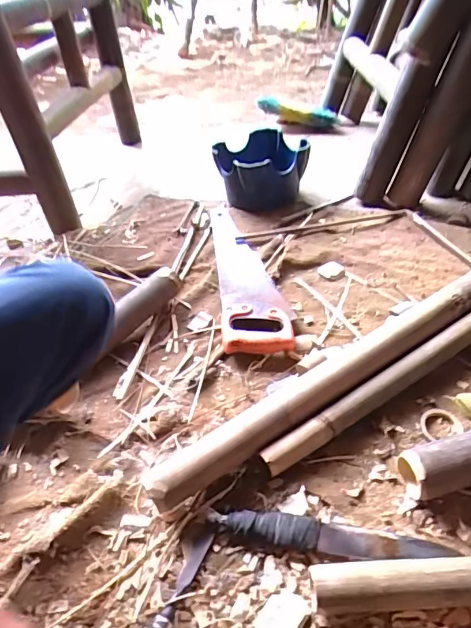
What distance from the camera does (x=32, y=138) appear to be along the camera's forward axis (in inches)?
35.11

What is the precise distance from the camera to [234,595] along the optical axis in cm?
47.9

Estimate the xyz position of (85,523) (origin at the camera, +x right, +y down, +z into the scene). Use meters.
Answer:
(-0.178, 0.249, 0.540)

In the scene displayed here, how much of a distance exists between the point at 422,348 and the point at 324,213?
1.492ft

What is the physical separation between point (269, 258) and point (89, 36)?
851mm

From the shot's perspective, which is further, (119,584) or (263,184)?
(263,184)

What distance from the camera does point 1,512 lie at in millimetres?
572

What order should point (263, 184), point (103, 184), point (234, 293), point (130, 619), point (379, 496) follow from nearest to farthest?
point (130, 619) < point (379, 496) < point (234, 293) < point (263, 184) < point (103, 184)

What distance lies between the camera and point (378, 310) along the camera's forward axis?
0.779m

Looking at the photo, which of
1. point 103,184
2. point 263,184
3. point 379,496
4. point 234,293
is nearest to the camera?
point 379,496

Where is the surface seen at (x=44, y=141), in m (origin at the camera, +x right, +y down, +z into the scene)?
(-0.378, -0.342, 0.896)

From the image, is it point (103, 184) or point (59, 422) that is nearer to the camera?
point (59, 422)

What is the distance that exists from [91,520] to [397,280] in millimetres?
626

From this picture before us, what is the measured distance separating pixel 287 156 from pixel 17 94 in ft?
1.849

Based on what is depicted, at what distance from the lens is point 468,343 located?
67.9cm

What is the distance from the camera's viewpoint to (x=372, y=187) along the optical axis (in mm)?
1036

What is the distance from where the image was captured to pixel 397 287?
2.677 feet

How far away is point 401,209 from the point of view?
958mm

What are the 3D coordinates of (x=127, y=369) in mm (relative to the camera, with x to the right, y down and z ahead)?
(-171, 88, 720)

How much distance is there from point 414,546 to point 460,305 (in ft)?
1.225

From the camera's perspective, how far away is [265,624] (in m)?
0.457

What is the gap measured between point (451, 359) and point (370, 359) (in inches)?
5.09

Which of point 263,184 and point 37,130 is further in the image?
point 263,184
